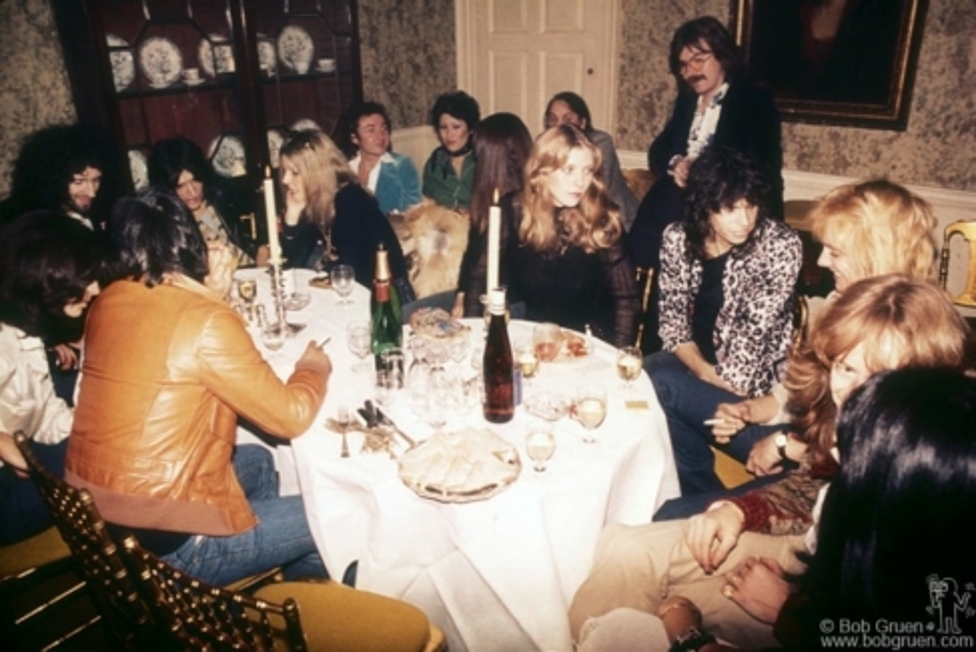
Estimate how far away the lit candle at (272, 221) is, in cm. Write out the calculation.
Opposite edges: (267, 166), (276, 265)
Actual size ≈ 35.4 cm
Size in the image = √((276 - 267)² + (265 - 166)²) = 99 px
Focal length ≈ 700 px
Distance from the camera = focal length × actual size / size in the image = 700 × 35.4 / 99 = 250.3 cm
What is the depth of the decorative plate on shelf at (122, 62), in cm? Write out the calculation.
Opposite edges: (111, 34), (121, 91)
Actual size ≈ 36.0 cm
Size in the image = √((121 - 111)² + (91 - 34)²) = 58 px
Distance from the camera = focal length × actual size / size in the image = 700 × 36.0 / 58 = 434.5 cm
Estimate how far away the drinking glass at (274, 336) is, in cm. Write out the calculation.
Opposite edges: (276, 320), (276, 351)
Actual size ≈ 10.2 cm
Size in the image = 351 - 320 = 31 px
Distance from the camera = focal length × actual size / size in the image = 700 × 10.2 / 31 = 230.3 cm
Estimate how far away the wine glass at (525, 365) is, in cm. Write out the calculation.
Opposite edges: (523, 346), (531, 385)
Actual size ≈ 12.2 cm
Size in the image = √((531 - 523)² + (385 - 346)²) = 40 px
Distance from the camera = focal length × actual size / size in the image = 700 × 12.2 / 40 = 213.5 cm
